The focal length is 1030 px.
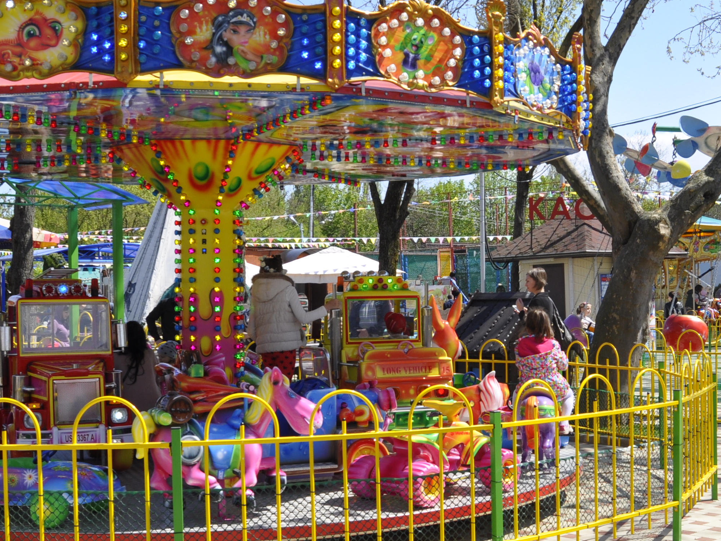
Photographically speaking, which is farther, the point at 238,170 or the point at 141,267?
the point at 141,267

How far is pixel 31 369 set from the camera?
947 centimetres

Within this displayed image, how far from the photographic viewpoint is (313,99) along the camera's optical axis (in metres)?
8.21

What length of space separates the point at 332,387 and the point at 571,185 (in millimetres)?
5218

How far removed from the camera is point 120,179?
15.9 m

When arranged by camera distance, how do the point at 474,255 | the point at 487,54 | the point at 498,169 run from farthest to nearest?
the point at 474,255, the point at 498,169, the point at 487,54

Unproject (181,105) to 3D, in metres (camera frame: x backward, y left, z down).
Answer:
(-8.86, 1.45, -1.36)

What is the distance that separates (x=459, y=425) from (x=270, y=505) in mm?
1948

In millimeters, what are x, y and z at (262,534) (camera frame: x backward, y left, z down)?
(-7299, 673, 1843)

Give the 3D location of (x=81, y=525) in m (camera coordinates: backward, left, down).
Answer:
(-7.69, 1.98, 1.84)

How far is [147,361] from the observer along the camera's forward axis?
31.6 feet

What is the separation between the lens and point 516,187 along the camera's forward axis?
1561 inches

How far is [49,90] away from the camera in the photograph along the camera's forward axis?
25.6 feet

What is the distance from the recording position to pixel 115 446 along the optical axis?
5989mm

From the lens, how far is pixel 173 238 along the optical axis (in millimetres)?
23542

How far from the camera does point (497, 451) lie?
623 centimetres

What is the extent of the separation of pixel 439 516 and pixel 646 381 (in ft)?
22.7

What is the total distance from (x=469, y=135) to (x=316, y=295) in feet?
45.7

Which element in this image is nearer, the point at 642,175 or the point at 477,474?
the point at 477,474

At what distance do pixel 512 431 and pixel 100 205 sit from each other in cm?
1196

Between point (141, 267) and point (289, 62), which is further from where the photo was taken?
point (141, 267)

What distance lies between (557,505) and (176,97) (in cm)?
432

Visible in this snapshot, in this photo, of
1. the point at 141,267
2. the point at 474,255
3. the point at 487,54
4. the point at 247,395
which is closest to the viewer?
the point at 247,395
